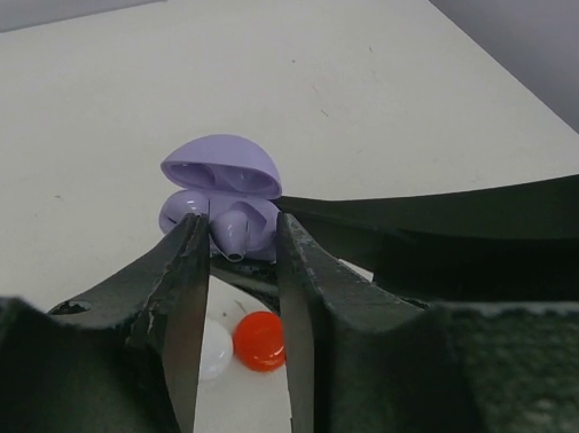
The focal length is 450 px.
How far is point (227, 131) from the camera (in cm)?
52.6
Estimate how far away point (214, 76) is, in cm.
58.1
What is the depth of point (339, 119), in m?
0.550
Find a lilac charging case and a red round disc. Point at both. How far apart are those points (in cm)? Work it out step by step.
Lilac charging case: pixel (226, 175), depth: about 15.9 cm
Red round disc: pixel (259, 333), depth: about 37.2 cm
Difference across the image: about 13.6 cm
Depth difference = 37.2 - 15.9 = 21.3 cm
Straight-line distance = sqrt(difference across the image^2 + depth difference^2) = sqrt(13.6^2 + 21.3^2) = 25.3 cm
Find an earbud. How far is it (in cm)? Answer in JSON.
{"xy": [229, 227], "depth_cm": 15.1}
